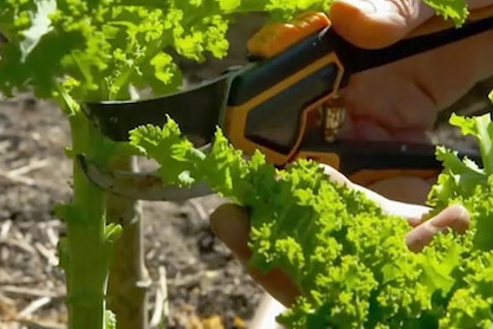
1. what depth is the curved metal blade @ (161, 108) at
I'd say 76.7 cm.
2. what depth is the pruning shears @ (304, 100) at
I'd say 86.2 cm.
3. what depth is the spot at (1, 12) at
I'd say 64.3 cm.
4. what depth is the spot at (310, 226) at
I'd say 68.3 cm.
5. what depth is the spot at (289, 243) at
I'd say 67.4 cm.
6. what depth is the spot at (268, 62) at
I'd say 84.4 cm.
